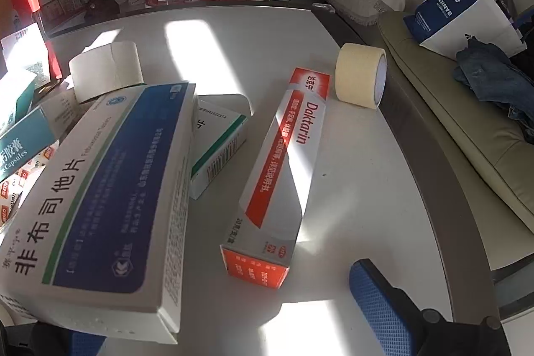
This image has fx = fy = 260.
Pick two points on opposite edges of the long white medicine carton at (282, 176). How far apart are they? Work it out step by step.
Real size: about 2.0 cm
Endpoints: (253, 168), (310, 184)
Apparent size = sqrt((310 - 253)^2 + (184 - 168)^2) = 59 px
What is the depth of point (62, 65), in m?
0.26
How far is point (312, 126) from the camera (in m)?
0.10
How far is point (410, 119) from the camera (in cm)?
18.0
